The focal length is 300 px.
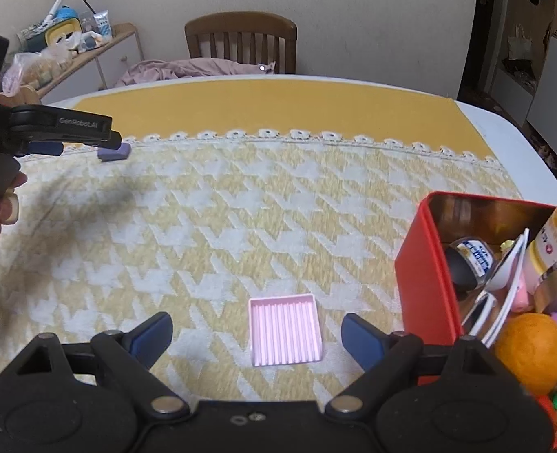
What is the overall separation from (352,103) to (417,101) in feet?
0.370

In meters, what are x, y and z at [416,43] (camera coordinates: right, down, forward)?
(0.534, -0.698, 0.917)

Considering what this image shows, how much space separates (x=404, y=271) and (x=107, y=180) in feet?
0.988

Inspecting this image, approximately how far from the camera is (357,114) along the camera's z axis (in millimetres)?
363

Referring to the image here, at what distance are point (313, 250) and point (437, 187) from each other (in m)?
0.154

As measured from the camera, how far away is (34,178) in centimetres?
31.0

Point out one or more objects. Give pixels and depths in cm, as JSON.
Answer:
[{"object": "pink ribbed tray", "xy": [285, 329], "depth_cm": 18.2}, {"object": "red tin box", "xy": [420, 270], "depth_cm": 16.8}]

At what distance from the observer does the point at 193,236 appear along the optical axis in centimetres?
23.7

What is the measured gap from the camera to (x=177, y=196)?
0.883 feet

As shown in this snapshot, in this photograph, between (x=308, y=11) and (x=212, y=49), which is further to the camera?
(x=212, y=49)

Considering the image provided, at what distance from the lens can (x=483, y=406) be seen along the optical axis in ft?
0.153

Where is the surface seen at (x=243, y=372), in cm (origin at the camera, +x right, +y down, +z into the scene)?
(-2.0, 8.7, 16.6)

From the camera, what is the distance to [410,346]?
0.082 meters

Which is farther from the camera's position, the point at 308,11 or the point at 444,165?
the point at 308,11

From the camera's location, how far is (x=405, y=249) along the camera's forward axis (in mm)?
196

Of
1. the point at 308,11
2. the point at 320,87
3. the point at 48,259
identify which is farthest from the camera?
the point at 308,11

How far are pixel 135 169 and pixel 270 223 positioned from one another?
16.8 centimetres

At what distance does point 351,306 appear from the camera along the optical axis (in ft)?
0.641
